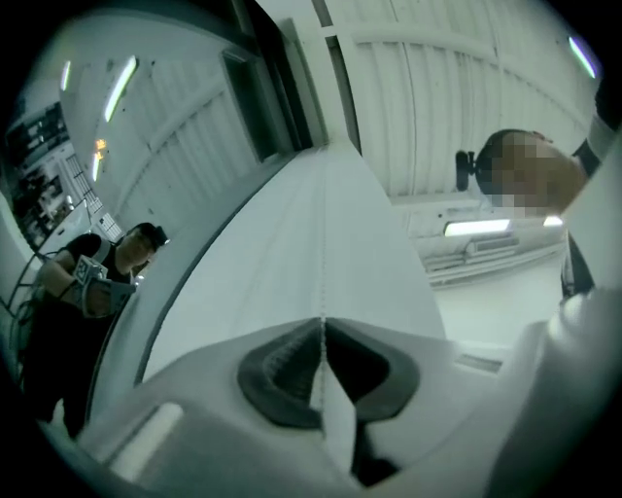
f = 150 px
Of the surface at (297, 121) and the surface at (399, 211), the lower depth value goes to the surface at (297, 121).
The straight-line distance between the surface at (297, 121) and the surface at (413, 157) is 109.7 centimetres.
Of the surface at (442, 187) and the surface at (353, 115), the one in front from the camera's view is the surface at (353, 115).
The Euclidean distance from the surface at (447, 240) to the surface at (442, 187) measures 90.5 centimetres.
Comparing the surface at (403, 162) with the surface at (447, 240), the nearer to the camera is the surface at (403, 162).
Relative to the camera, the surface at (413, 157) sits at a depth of 110.6 centimetres.
